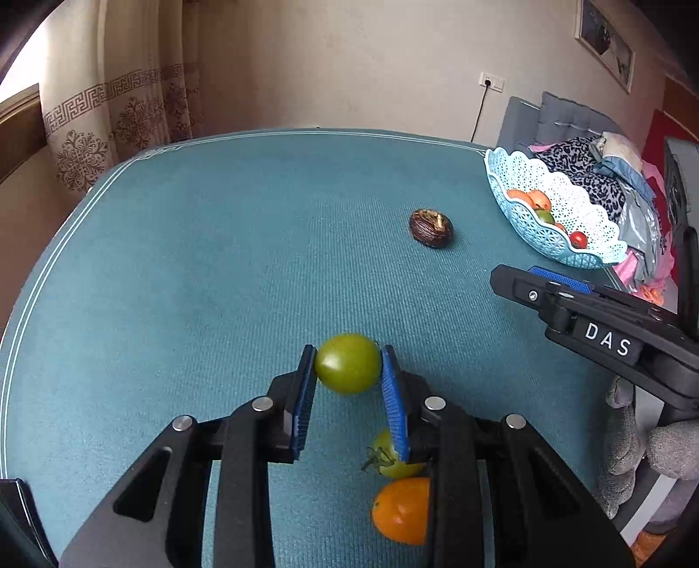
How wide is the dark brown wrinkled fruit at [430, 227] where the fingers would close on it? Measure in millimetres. ~41 mm
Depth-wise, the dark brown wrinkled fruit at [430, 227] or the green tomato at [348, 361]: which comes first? The green tomato
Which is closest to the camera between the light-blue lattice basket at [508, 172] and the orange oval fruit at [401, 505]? The orange oval fruit
